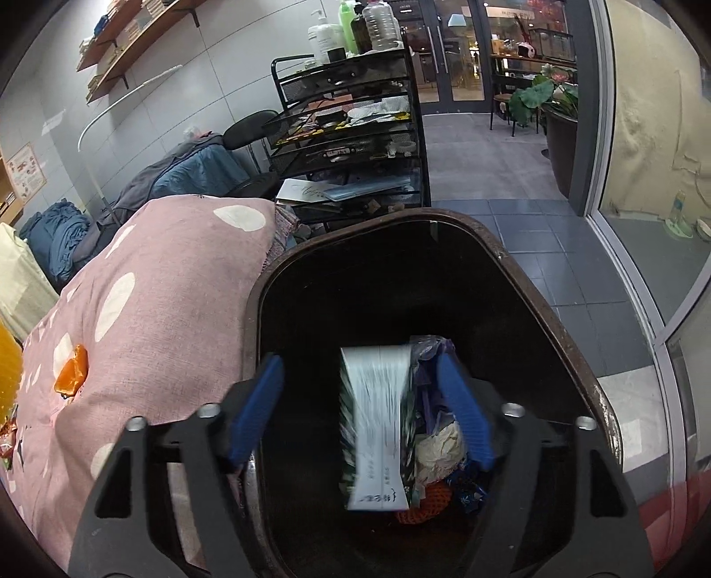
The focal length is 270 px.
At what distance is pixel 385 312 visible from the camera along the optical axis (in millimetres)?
324

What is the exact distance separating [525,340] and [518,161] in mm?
2376

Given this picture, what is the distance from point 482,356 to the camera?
0.858ft

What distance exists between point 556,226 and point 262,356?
4.793 feet

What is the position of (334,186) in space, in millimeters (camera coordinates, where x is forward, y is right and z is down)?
(674, -69, -261)

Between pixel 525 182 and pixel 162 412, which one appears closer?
pixel 162 412

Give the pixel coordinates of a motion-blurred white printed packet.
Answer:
[377,427]

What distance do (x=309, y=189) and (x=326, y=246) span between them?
473mm

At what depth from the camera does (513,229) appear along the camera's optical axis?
117.8cm

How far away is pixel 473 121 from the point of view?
2852mm

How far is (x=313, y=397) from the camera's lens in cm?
25.4

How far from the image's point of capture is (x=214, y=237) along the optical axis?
0.246 m

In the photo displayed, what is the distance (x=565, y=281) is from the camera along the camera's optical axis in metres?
0.886

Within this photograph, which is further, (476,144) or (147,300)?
(476,144)

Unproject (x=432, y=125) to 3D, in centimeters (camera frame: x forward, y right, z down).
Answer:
(293.7, 89.5, -203.9)

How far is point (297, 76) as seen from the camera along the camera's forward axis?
53.2cm

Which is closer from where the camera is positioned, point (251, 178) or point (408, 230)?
point (408, 230)
